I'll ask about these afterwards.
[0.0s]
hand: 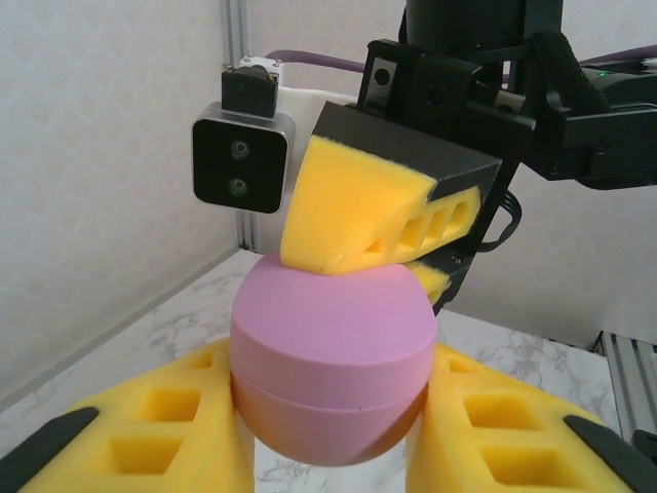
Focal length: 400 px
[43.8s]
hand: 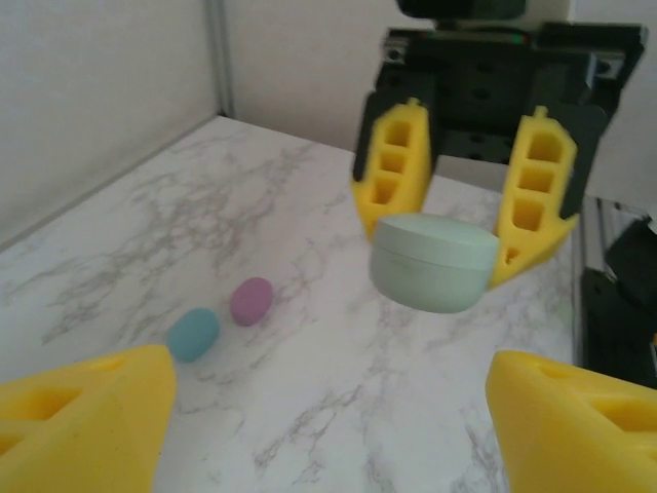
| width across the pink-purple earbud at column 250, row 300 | 6.0 cm. |
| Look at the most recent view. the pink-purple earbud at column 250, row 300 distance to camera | 45.5 cm. |
